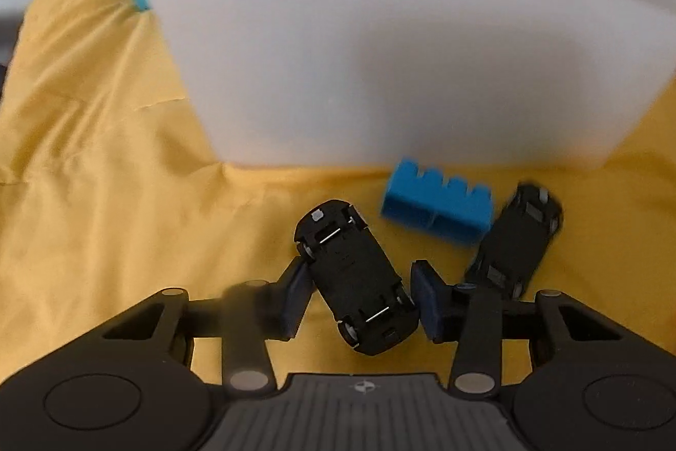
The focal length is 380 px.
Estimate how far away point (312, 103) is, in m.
0.155
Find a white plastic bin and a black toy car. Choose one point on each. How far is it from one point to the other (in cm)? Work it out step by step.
White plastic bin: pixel (412, 48), depth ≈ 13.2 cm
Black toy car: pixel (355, 279), depth ≈ 13.9 cm
Gap in the image plane ≈ 8.7 cm
Depth gap = 13.9 - 13.2 = 0.7 cm
Total distance = √(gap in the image plane² + depth gap²) = √(8.7² + 0.7²) = 8.7 cm
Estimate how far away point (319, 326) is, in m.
0.152
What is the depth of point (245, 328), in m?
0.077
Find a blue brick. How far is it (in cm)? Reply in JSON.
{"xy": [438, 209], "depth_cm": 16.7}
